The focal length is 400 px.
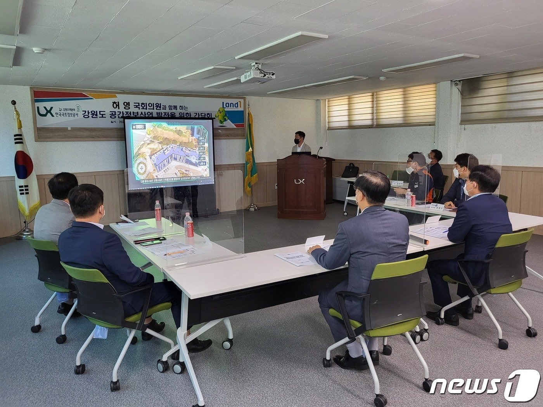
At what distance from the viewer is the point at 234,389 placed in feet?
8.28

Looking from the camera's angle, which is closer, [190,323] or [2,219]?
[190,323]

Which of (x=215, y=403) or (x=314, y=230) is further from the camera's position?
(x=314, y=230)

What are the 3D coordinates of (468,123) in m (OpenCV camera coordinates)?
(3.50, -1.42, 7.07)

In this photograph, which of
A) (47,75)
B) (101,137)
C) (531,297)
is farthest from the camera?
(101,137)

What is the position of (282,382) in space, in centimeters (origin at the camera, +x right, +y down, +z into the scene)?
(7, 117, 259)

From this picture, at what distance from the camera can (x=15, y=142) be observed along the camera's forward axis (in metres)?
6.49

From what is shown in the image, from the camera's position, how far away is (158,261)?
2.81 m

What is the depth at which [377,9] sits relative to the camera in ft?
10.6

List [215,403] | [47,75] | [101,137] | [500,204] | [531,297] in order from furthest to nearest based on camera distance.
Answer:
[101,137]
[47,75]
[531,297]
[500,204]
[215,403]

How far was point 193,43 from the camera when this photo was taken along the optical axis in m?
4.16

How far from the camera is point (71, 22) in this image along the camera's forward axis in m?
3.37

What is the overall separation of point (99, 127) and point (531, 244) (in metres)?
7.47

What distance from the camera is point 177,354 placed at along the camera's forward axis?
111 inches

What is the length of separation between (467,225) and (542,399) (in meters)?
1.26

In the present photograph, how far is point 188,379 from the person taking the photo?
2.64m

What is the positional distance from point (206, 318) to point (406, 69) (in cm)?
482

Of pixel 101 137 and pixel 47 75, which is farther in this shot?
pixel 101 137

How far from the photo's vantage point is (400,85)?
7.74 metres

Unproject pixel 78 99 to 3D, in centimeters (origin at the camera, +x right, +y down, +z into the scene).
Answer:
(-350, -189, 723)

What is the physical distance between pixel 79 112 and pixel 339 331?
657 centimetres

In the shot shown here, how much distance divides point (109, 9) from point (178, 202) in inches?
64.4

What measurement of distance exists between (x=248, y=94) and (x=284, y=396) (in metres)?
7.32
